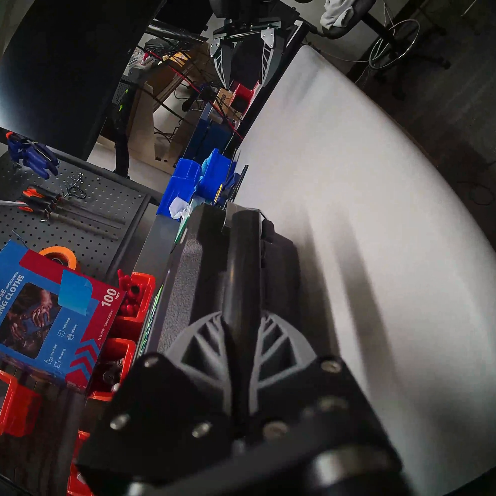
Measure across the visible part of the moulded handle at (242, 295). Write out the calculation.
Real size ≈ 2.0 cm
Endpoints: (223, 295), (261, 295)
Size in pixels = 261 - 223 = 38 px
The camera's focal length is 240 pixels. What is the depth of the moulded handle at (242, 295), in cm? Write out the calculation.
Depth = focal length * real size / size in pixels = 240 * 2.0 / 38 = 12.6 cm
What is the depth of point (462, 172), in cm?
87.2
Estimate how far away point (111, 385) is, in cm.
36.9
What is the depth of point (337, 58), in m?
1.855
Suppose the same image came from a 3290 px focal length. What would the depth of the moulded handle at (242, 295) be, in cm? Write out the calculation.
Depth = focal length * real size / size in pixels = 3290 * 2.0 / 38 = 173.2 cm
